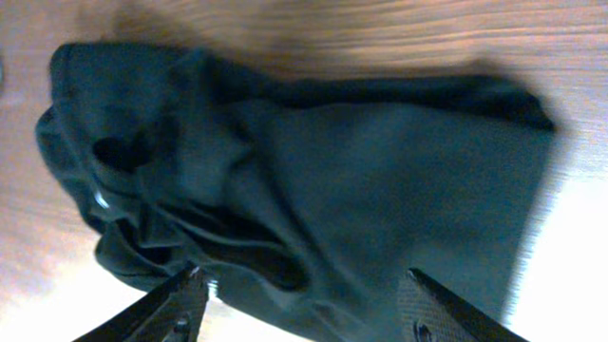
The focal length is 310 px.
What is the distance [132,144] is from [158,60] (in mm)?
64

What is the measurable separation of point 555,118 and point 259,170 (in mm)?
152

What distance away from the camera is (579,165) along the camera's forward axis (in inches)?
5.67

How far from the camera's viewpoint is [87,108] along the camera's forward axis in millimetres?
228

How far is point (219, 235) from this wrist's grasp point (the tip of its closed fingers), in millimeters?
113

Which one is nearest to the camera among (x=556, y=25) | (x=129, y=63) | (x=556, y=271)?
(x=556, y=25)

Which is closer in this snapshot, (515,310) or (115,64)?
(515,310)

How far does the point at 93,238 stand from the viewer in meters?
0.356

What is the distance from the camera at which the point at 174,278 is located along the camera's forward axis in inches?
3.17

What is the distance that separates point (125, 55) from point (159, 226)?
12.3 centimetres

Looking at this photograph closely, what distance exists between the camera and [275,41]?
191 mm

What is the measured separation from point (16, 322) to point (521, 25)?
824mm

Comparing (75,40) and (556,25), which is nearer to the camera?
(556,25)

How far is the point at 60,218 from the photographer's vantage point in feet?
1.229

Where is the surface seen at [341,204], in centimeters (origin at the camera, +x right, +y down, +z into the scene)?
(2.3, 2.0, 17.5)

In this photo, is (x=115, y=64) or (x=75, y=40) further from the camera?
(x=75, y=40)

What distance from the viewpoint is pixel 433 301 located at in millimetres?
72

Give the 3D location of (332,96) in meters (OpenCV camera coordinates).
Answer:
(0.018, -0.042, 0.175)

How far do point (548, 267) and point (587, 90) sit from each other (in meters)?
0.091

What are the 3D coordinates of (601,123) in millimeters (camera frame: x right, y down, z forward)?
(134, -21, 136)

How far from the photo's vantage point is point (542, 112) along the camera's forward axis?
14.3 centimetres

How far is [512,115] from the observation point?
14.4 centimetres

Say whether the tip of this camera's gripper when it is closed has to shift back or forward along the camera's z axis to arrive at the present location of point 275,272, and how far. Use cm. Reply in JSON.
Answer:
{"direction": "forward", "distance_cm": 9.8}

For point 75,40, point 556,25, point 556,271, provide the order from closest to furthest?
point 556,25 < point 556,271 < point 75,40

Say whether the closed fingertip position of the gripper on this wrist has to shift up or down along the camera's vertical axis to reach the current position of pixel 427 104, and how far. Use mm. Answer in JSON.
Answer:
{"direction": "up", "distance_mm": 68}

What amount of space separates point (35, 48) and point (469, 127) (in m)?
0.384

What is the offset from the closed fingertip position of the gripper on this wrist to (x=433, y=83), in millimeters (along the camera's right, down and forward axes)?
(68, -79, 62)
